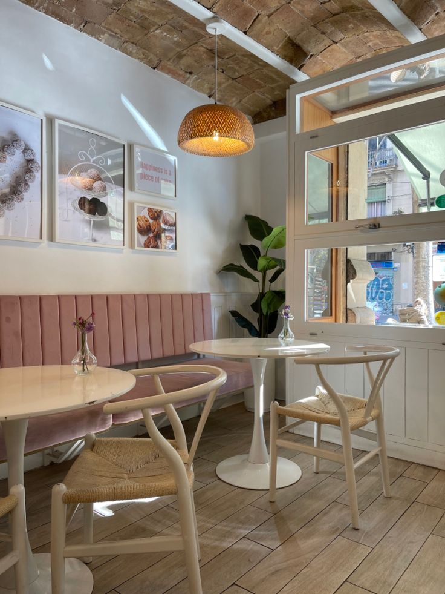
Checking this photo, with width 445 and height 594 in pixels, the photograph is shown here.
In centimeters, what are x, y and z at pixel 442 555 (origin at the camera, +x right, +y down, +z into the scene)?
(94, 110, 187)

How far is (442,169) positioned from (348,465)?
6.66ft

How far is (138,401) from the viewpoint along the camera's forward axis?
131cm

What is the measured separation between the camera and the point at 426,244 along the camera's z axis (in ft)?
9.52

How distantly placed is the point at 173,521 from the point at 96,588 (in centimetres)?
54

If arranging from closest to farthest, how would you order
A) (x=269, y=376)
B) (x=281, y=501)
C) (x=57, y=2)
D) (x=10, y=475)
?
(x=10, y=475) → (x=281, y=501) → (x=57, y=2) → (x=269, y=376)

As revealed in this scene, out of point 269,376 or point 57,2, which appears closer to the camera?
point 57,2

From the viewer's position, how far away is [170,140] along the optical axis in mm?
3896

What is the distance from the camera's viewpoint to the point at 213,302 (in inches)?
169

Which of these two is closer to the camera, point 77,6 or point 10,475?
point 10,475

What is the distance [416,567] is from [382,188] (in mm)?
2310

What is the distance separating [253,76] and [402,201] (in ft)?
6.52

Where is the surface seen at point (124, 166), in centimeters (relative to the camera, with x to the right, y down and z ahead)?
(-77, -104, 347)

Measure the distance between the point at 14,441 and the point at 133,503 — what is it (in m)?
1.01

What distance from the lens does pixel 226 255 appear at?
452cm

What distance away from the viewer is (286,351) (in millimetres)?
2422

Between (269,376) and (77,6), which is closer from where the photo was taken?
(77,6)

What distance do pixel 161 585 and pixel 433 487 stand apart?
169cm

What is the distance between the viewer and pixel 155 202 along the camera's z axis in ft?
12.3

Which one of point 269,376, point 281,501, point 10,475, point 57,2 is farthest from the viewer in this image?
point 269,376

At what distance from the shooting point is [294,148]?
11.4 feet

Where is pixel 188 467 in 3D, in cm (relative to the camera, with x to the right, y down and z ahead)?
(-13, 63, 161)

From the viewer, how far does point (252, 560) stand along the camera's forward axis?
1839mm
